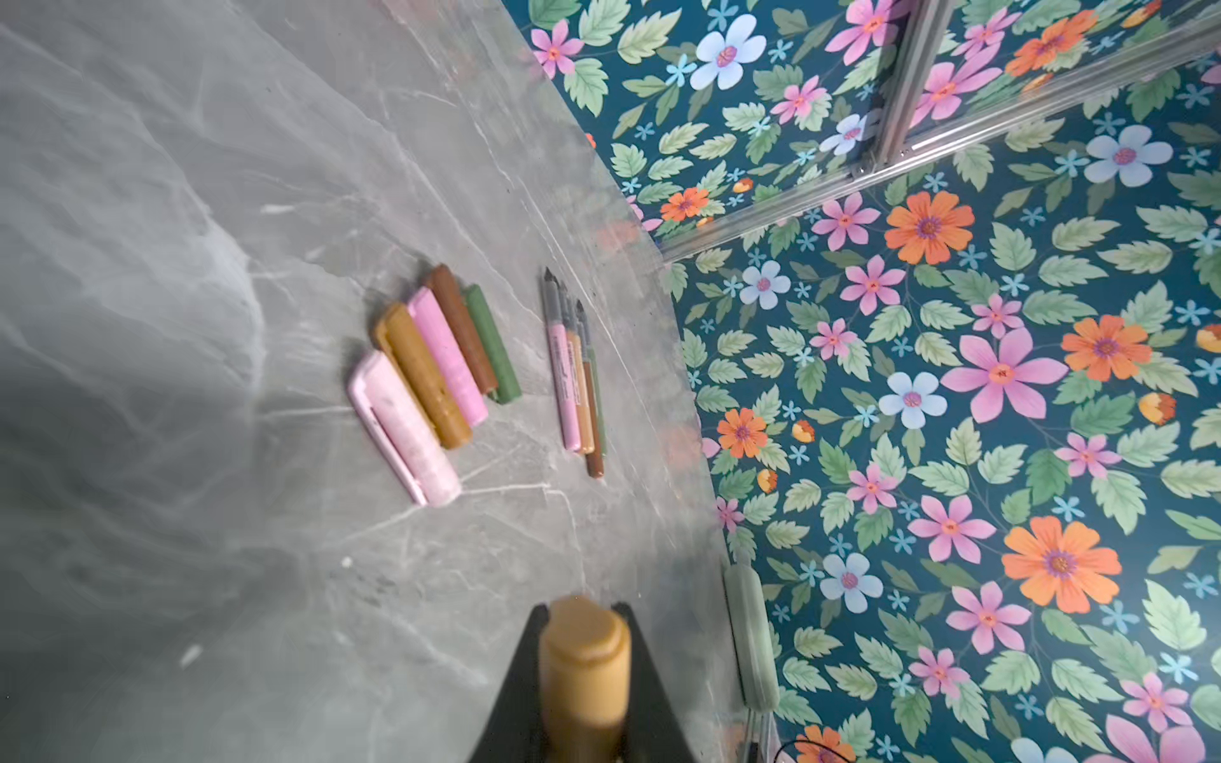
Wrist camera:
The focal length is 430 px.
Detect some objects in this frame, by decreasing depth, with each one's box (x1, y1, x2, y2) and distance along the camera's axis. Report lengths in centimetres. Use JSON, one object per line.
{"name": "brown green pen", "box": [576, 301, 605, 478], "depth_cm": 30.5}
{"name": "pink pen", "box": [543, 269, 581, 452], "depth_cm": 29.2}
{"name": "green pen cap", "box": [463, 285, 521, 404], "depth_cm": 21.7}
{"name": "brown pen cap", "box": [428, 265, 498, 395], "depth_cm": 19.1}
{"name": "pink pen cap", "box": [407, 287, 488, 427], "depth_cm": 17.5}
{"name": "brown pen cap", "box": [375, 303, 472, 450], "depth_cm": 16.0}
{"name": "pink pen cap", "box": [348, 351, 461, 505], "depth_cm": 15.0}

